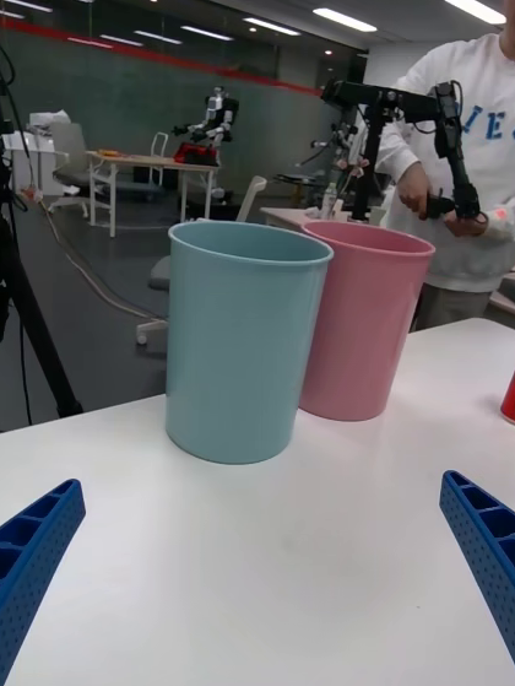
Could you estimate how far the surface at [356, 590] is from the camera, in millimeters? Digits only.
356
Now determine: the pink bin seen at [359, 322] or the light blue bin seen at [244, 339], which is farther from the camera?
pink bin
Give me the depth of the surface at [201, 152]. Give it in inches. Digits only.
154.3
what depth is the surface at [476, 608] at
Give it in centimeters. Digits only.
36.4
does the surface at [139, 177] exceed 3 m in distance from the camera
yes
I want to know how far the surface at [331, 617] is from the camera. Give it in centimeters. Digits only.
33.3
